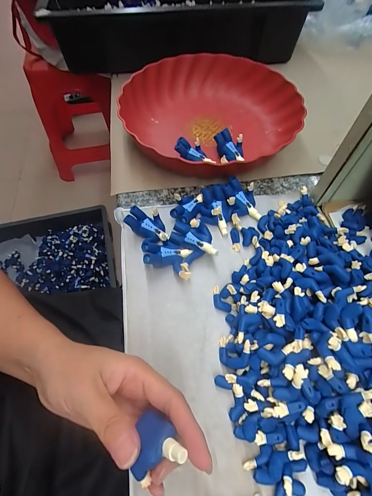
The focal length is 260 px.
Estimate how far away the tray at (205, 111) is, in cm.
36.4
